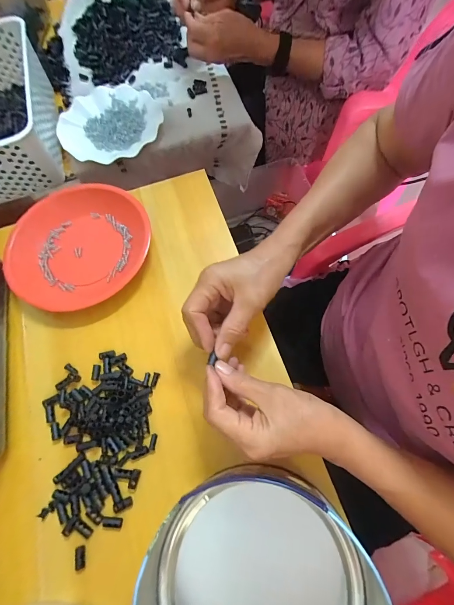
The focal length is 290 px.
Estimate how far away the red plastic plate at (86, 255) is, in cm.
40.4
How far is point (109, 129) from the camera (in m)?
0.53
